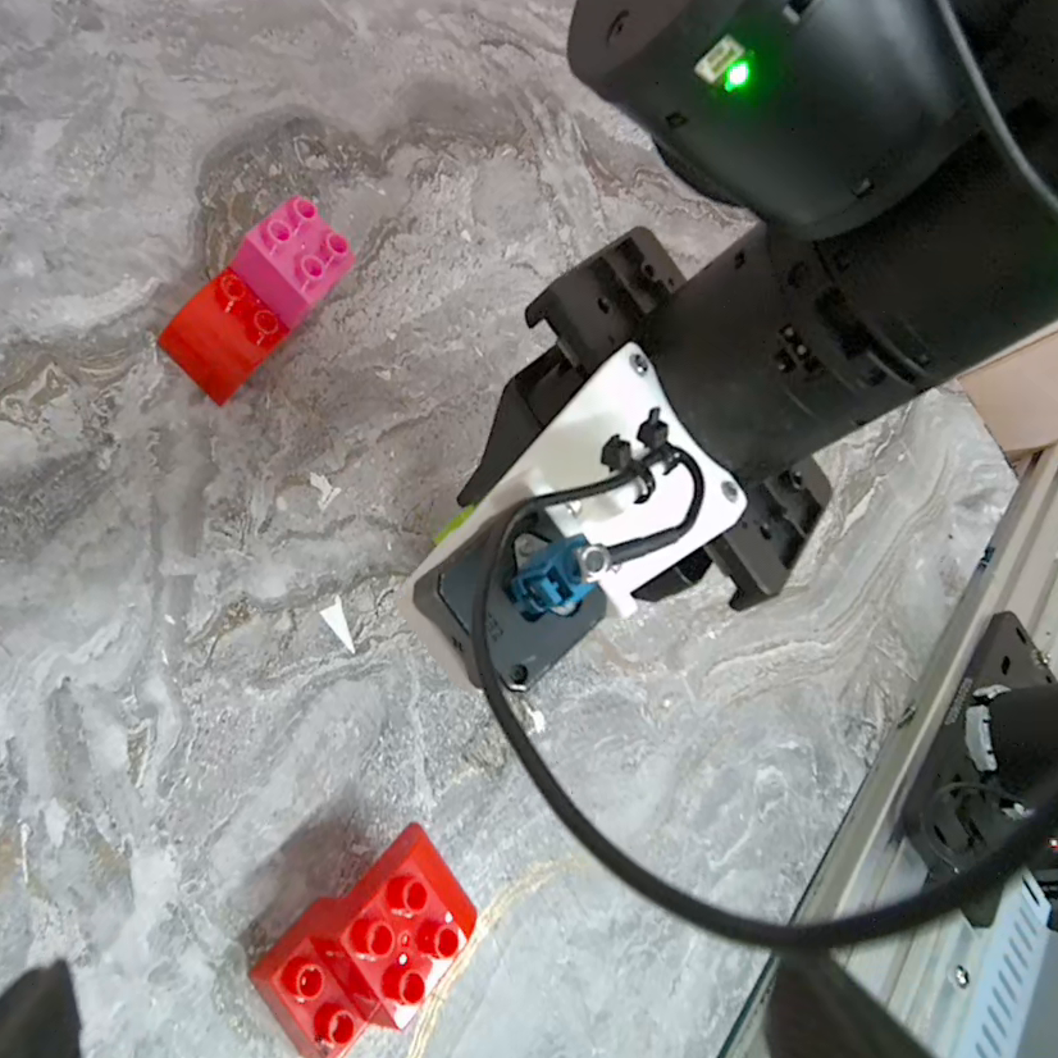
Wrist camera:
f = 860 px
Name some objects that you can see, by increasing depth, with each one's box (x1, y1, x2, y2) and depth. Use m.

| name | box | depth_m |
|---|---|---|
| red toy brick | [315, 825, 478, 1030] | 0.255 |
| red toy brick | [159, 269, 291, 406] | 0.302 |
| pink toy brick | [231, 197, 355, 329] | 0.306 |

